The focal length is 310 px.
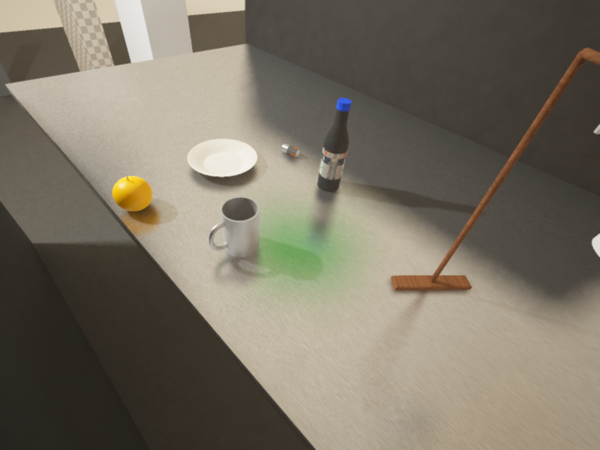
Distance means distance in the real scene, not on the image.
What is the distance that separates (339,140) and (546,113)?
0.41 m

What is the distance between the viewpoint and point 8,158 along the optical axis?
6.161 ft

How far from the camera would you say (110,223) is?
5.203ft

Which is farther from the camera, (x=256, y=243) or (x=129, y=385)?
(x=129, y=385)

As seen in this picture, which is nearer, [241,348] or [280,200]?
[241,348]

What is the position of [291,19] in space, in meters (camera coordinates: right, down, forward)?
(-0.039, -0.931, 1.407)

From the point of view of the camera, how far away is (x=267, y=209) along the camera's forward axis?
0.75 metres

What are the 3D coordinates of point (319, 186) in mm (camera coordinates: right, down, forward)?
(53, -102, 825)

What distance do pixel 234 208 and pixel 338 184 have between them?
1.016 ft

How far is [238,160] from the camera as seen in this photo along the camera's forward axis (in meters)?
0.88

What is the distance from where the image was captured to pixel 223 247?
619 mm

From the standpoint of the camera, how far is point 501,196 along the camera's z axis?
0.88 m

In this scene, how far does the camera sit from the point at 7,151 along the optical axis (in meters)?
1.93

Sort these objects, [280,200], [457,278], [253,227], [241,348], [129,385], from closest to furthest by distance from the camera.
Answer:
[241,348]
[253,227]
[457,278]
[280,200]
[129,385]

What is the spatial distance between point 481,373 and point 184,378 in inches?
37.97

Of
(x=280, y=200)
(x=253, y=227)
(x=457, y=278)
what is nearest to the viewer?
(x=253, y=227)

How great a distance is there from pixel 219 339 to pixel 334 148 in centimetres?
47.9

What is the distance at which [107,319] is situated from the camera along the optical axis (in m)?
1.23

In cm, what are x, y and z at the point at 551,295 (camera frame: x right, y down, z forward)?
(52.0, 14.7, 64.3)

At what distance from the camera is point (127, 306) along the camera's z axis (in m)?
1.27

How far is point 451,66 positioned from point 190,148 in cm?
89.4

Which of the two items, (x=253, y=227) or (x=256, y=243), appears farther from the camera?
(x=256, y=243)

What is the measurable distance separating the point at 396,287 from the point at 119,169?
737 millimetres
